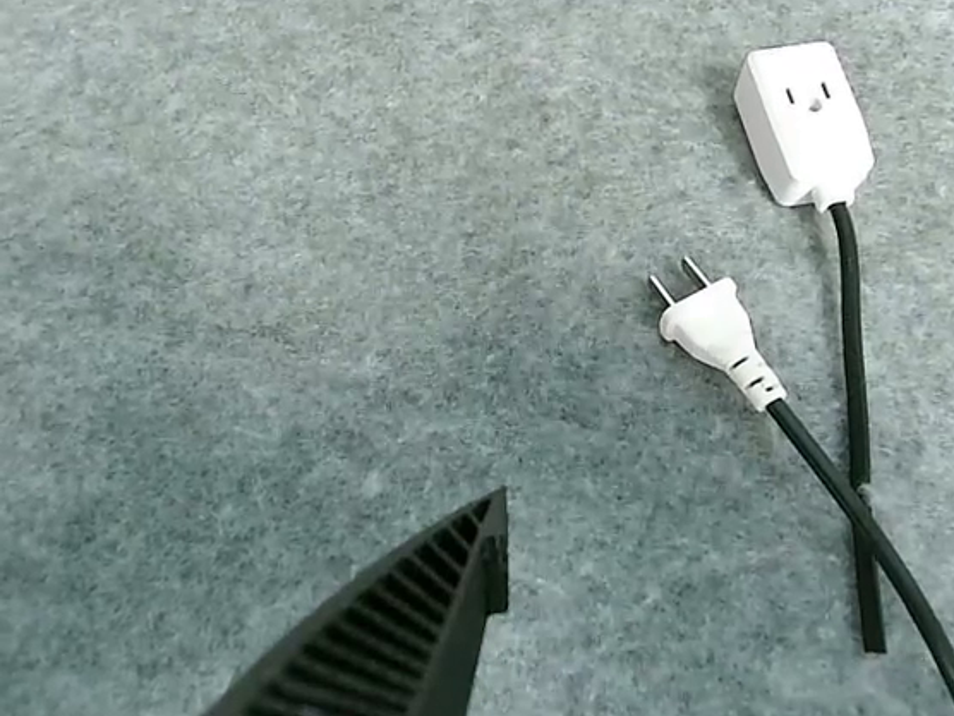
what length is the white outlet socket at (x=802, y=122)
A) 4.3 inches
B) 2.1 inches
B
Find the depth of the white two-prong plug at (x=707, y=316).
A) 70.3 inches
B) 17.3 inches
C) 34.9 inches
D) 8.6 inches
D
